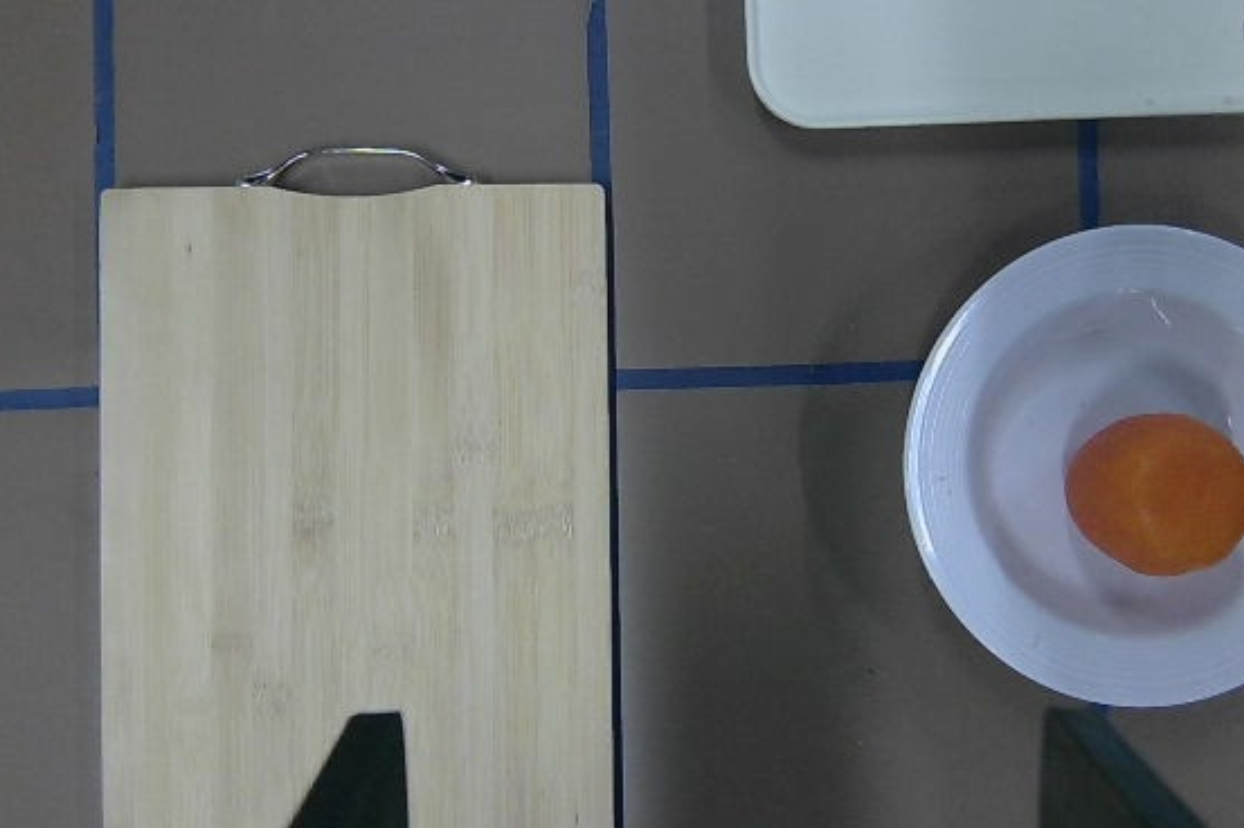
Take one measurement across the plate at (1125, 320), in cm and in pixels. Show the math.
Real size ~ 22.3 cm
Edges: (1125, 226), (1125, 703)
Apparent size = 703 - 226 = 477 px
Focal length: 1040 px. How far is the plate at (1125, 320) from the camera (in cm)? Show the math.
Distance = focal length * real size / apparent size = 1040 * 22.3 / 477 = 48.6 cm
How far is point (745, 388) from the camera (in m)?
0.516
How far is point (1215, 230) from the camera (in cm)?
52.1
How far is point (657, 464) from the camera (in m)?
0.517
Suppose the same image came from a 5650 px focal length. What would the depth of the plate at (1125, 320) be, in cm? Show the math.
Distance = focal length * real size / apparent size = 5650 * 22.3 / 477 = 264.1 cm
